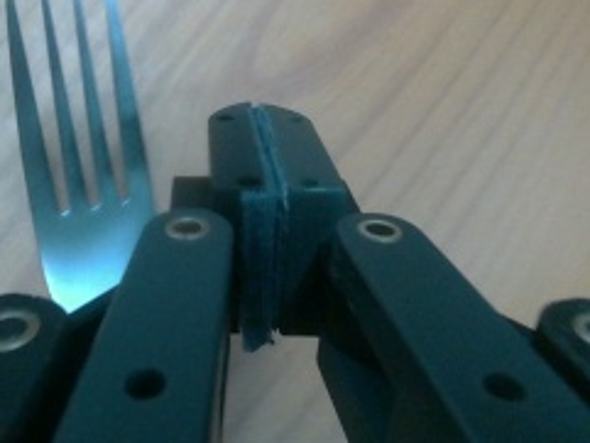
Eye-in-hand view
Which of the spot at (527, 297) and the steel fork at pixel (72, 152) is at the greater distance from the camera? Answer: spot at (527, 297)
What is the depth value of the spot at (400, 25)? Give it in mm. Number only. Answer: 135
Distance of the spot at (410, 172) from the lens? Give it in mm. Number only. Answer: 132
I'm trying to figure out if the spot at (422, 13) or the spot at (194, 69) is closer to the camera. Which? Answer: spot at (194, 69)
